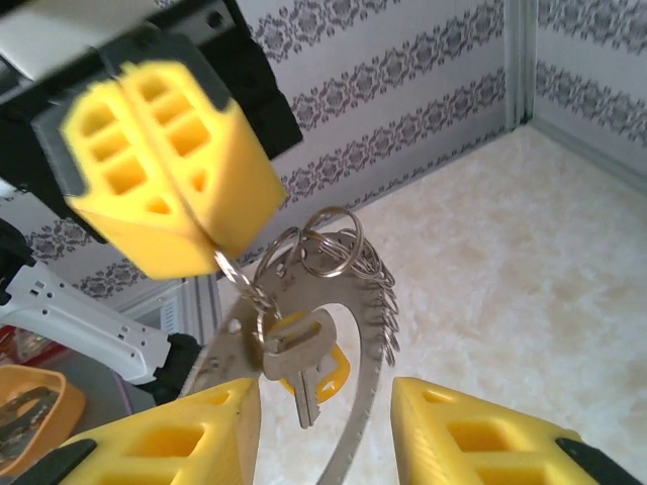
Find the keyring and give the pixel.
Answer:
[388, 314]

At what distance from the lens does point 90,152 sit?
106 mm

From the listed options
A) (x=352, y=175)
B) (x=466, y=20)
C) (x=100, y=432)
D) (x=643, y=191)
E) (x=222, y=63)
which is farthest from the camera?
(x=352, y=175)

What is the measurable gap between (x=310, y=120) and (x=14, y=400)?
2.568 feet

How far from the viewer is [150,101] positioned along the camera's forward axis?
0.12 metres

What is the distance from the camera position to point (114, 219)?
9.7 centimetres

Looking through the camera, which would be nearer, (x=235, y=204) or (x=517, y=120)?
(x=235, y=204)

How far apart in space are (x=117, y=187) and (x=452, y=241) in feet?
2.07

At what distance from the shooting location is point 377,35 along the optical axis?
0.67 metres

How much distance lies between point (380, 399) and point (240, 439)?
1.643 feet

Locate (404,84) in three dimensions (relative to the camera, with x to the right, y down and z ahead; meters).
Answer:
(0.153, -0.306, 0.746)

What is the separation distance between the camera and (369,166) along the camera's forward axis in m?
0.84

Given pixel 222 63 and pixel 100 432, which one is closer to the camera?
pixel 100 432

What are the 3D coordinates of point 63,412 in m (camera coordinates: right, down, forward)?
(-0.437, 0.278, 0.659)

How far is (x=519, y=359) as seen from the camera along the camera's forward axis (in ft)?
1.67

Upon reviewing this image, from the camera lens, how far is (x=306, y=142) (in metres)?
0.76

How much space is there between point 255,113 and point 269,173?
0.06 meters

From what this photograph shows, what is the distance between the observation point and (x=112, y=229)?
0.333 feet
